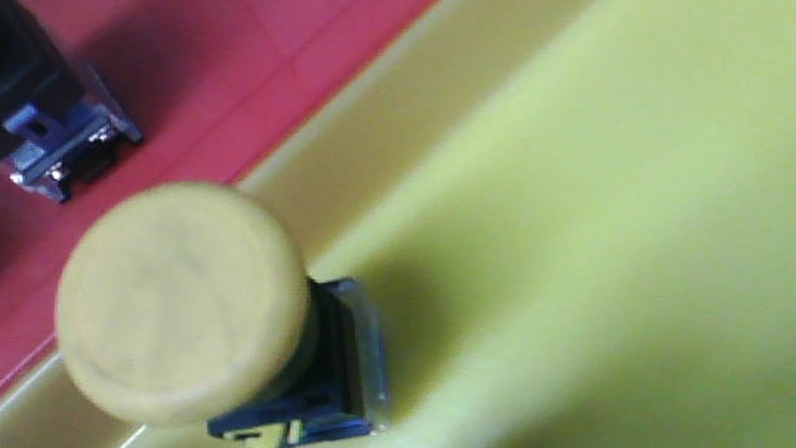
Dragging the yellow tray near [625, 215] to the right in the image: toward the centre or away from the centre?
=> Away from the centre
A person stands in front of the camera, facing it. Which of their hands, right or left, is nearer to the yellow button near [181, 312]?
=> Right
